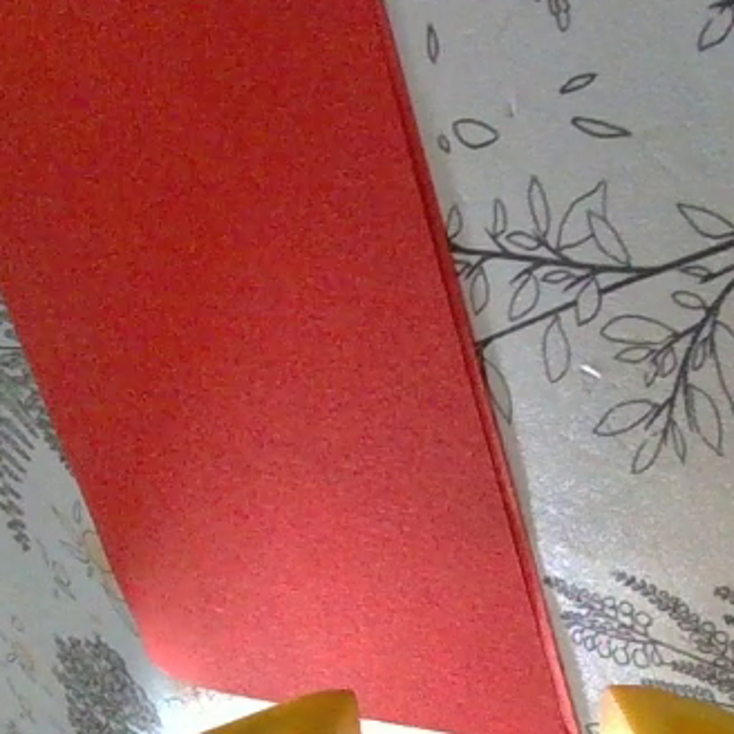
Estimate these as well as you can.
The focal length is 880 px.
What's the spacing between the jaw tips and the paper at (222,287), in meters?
0.067 meters

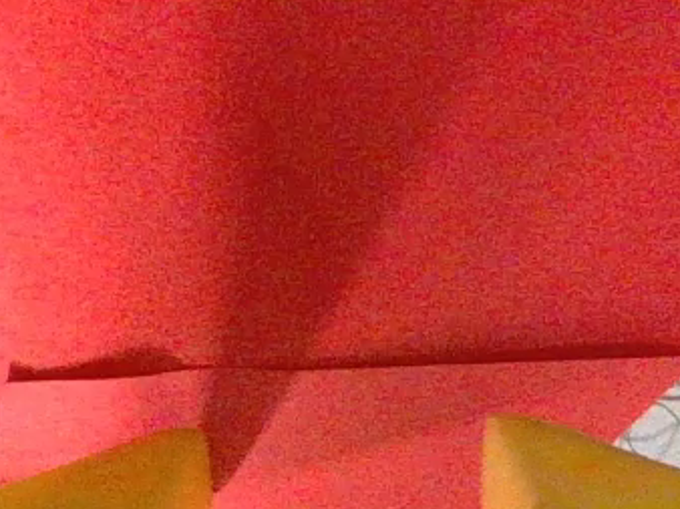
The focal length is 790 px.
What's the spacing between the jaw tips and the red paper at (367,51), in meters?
0.048 meters

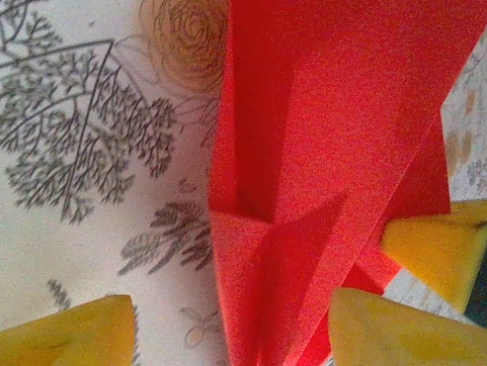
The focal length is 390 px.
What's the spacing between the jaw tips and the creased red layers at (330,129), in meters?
0.061 meters

